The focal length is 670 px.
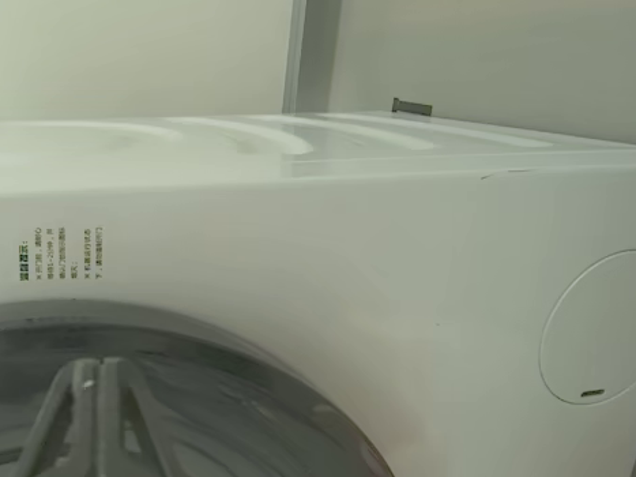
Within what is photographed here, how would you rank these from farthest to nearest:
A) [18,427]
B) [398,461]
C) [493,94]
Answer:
[493,94] → [398,461] → [18,427]

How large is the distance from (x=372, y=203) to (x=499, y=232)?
87mm

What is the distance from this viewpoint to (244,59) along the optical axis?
3.359 feet

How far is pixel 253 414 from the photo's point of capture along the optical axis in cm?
39.7

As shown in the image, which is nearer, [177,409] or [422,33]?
[177,409]

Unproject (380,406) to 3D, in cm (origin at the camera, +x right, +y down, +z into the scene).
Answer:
(4.1, 11.0, 45.5)

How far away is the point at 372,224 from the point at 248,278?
0.08 m

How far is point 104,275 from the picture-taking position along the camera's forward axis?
368 millimetres

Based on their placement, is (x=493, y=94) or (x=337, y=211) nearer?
(x=337, y=211)

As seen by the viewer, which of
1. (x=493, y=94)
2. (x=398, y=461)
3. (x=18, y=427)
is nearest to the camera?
(x=18, y=427)

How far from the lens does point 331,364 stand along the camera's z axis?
0.43 meters

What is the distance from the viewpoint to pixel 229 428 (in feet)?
1.30

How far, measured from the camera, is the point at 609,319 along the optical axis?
1.670ft

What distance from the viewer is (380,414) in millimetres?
456

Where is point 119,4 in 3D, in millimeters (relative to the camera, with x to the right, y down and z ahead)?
(-265, -315, 933)

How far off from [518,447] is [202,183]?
0.965 ft

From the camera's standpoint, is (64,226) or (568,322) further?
(568,322)

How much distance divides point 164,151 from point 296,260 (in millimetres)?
129

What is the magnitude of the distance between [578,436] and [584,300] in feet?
0.33

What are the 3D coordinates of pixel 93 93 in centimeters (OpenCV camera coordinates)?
(-30.9, -20.6, 94.2)

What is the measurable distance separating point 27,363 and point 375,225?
0.22 metres

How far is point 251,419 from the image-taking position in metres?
0.40

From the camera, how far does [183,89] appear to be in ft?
3.27
